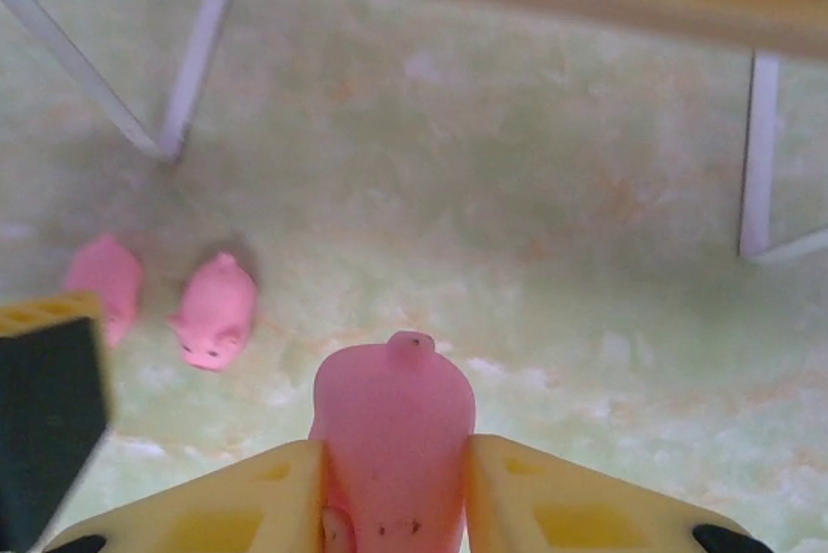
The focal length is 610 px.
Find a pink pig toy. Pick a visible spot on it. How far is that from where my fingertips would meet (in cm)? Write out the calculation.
Where the fingertips would meet: pixel (397, 466), depth ≈ 9.3 cm
Pink pig toy: pixel (212, 326), depth ≈ 24.8 cm
Ahead = object depth - fingertip depth = 24.8 - 9.3 = 15.5 cm
Right of the fingertips ≈ -7.3 cm
Down from the fingertips ≈ 0.3 cm
Straight-line distance = √(ahead² + right² + down²) = √(15.5² + (-7.3)² + 0.3²) = 17.1 cm
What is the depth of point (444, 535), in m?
0.087
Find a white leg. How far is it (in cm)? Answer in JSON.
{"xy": [188, 85], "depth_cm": 30.1}
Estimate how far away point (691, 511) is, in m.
0.066
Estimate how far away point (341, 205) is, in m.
0.287
